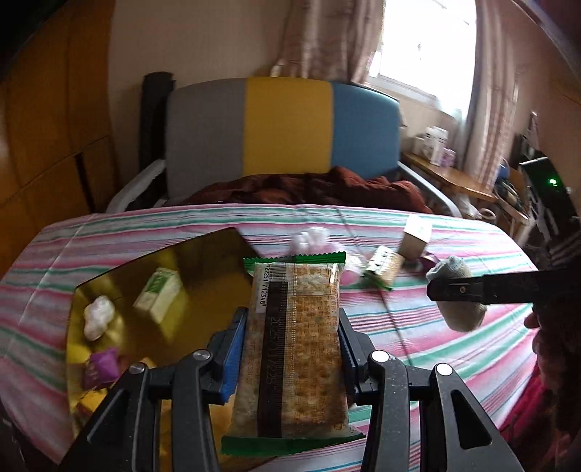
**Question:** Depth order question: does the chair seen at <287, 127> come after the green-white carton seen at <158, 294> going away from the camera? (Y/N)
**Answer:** Y

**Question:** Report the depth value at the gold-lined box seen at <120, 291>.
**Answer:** 25.8 centimeters

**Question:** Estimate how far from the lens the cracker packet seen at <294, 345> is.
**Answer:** 9.1 centimeters

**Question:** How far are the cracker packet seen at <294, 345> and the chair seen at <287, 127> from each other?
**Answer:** 94.6 centimeters

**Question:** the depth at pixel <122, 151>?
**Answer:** 98.9 centimeters

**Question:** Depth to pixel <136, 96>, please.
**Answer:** 80.0 centimeters

